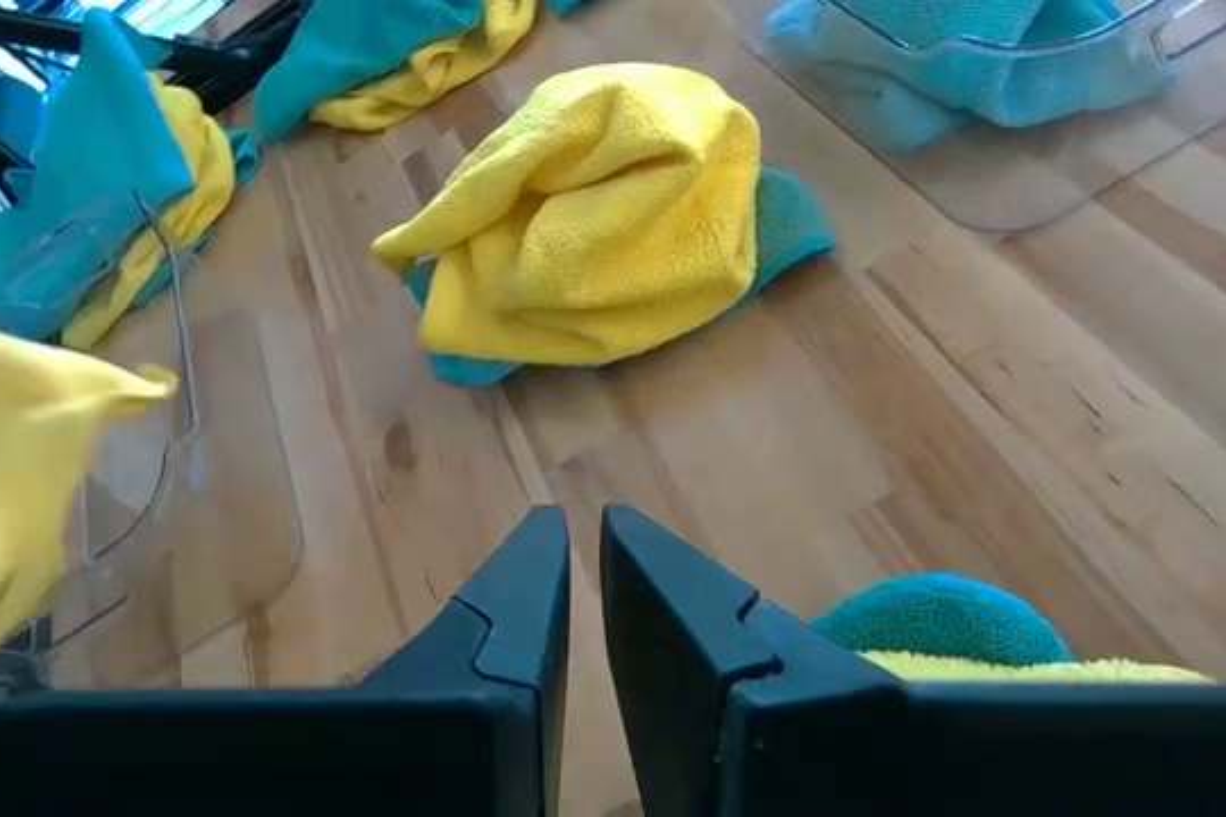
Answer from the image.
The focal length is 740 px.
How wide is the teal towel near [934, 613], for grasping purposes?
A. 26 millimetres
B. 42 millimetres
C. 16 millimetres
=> A.
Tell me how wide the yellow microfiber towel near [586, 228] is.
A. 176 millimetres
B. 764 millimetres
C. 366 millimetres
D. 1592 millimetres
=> A.
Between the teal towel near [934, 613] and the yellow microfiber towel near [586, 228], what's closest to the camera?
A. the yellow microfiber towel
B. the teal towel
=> B.
